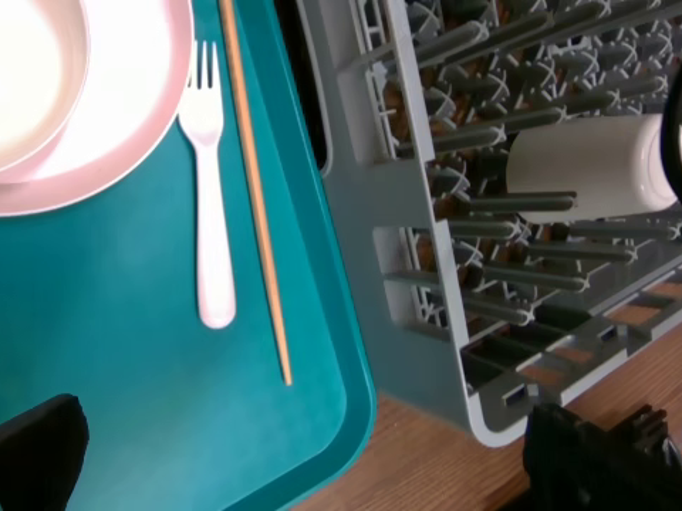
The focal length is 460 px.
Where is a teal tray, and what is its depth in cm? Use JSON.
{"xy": [16, 311], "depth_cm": 23.2}
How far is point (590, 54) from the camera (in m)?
0.366
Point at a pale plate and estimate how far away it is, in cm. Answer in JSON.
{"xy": [142, 29], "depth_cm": 24.1}
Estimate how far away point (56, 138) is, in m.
0.229
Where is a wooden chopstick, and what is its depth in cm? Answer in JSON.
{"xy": [230, 20], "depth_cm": 26.1}
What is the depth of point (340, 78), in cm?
24.3
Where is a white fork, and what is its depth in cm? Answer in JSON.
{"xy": [202, 101], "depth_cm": 25.7}
